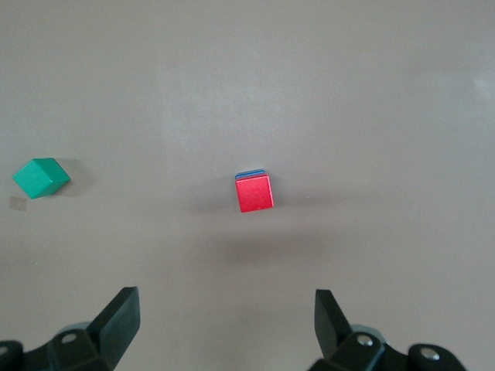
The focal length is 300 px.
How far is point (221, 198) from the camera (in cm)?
53.9
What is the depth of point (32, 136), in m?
0.527
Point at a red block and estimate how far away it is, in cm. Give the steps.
Location: (255, 196)
Edges: (237, 195), (271, 189)
Size in the image = sqrt((271 - 237)^2 + (195 - 189)^2) = 35 px
Physical size ≈ 5.0 cm
Depth = focal length * physical size / size in the image = 300 * 5.0 / 35 = 42.9 cm
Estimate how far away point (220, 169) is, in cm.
53.3
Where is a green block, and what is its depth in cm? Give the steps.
Location: (42, 177)
Edges: (28, 162), (53, 192)
Size in the image = sqrt((53 - 28)^2 + (192 - 162)^2) = 39 px
Physical size ≈ 6.3 cm
Depth = focal length * physical size / size in the image = 300 * 6.3 / 39 = 48.5 cm
